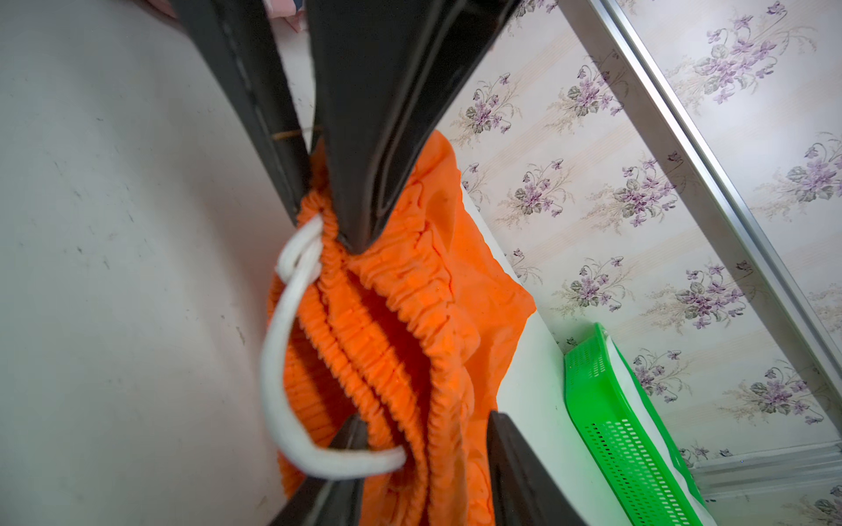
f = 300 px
Q1. What left-right shift would put the TCP in line with the white drawstring? (in cm) Round it. Write numbers in words.
A1. left: two centimetres

